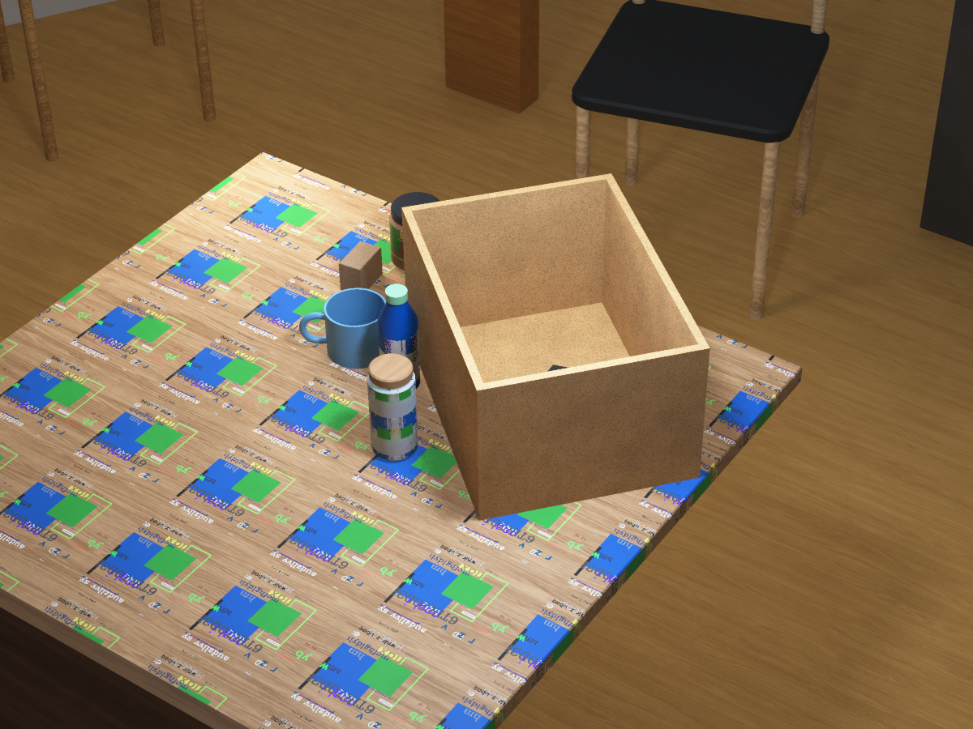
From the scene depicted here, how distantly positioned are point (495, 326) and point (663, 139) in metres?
1.85

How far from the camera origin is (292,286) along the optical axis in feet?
9.71

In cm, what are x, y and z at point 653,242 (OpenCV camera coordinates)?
(36.1, -26.3, 431.6)

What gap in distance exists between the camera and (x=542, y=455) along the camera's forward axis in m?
2.53

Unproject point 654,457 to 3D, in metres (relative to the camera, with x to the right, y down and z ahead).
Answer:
(0.217, 0.120, 2.588)

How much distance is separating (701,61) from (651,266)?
146.7cm

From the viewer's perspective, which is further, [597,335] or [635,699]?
[635,699]

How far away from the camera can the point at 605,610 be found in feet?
11.44

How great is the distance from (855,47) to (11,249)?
82.44 inches

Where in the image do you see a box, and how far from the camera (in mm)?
(361, 266), 2913 mm

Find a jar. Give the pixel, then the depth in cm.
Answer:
(392, 407), 259.7 cm

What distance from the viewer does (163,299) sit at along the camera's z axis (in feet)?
9.64

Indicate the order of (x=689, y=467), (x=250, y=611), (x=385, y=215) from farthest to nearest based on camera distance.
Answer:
(x=385, y=215), (x=689, y=467), (x=250, y=611)

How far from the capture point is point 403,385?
258.8 centimetres

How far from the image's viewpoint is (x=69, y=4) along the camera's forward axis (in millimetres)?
5094

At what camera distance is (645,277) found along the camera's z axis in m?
2.68

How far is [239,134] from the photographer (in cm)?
465.9

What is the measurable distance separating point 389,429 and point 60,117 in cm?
237.4

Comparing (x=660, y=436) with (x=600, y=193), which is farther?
(x=600, y=193)
